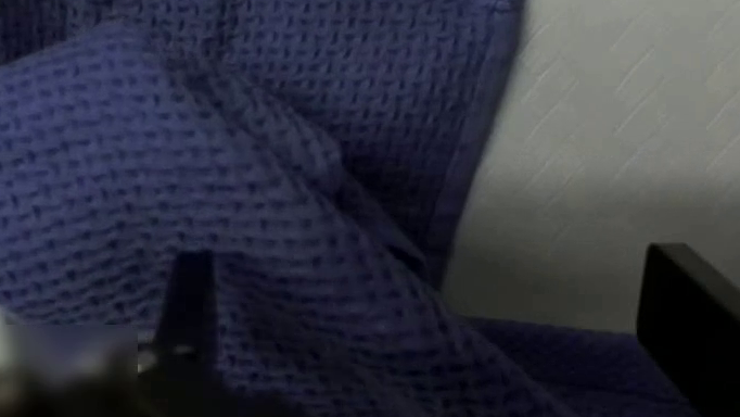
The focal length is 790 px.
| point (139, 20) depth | 20.6 cm |
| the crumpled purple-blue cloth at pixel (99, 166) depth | 15.9 cm |
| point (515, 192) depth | 22.4 cm |
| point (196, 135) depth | 15.3 cm |
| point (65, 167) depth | 16.0 cm |
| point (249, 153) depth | 15.4 cm |
